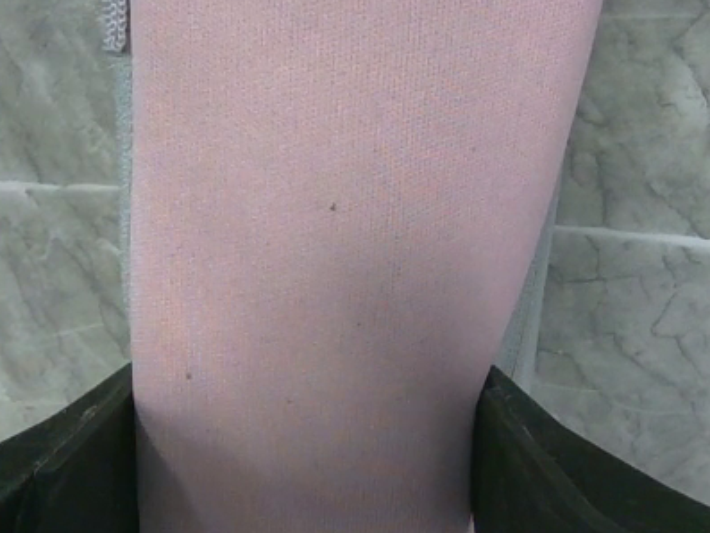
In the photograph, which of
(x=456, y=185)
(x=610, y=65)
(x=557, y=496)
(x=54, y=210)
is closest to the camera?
(x=557, y=496)

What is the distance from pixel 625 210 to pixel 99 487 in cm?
11.1

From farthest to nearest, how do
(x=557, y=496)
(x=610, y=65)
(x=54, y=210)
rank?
(x=54, y=210) > (x=610, y=65) > (x=557, y=496)

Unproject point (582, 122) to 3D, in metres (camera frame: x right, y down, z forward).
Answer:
(0.045, -0.028, 0.155)

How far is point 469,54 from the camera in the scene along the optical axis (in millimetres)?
104

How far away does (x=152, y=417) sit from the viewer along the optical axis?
0.118 metres

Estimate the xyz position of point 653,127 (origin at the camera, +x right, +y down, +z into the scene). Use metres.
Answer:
(0.058, -0.027, 0.153)

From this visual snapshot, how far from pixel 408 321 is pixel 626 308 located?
69mm

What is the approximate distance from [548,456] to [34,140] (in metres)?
0.133

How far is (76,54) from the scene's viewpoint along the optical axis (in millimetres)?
167

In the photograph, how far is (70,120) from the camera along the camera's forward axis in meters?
0.171

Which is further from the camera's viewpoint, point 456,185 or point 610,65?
point 610,65

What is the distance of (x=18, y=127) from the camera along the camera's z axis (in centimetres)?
17.3

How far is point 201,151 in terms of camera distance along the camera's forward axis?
0.343 ft

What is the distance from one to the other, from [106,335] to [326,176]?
0.100 m

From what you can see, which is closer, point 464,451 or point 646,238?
point 464,451

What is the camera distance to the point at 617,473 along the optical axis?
0.304ft

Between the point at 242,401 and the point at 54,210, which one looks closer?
the point at 242,401

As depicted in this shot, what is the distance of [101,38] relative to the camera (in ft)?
0.543

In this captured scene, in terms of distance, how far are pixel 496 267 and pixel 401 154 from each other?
24 millimetres

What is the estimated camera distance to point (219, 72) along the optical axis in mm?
102

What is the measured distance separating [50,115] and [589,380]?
0.431 ft

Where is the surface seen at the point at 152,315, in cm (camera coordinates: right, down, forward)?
(-3.0, 0.7, 11.3)
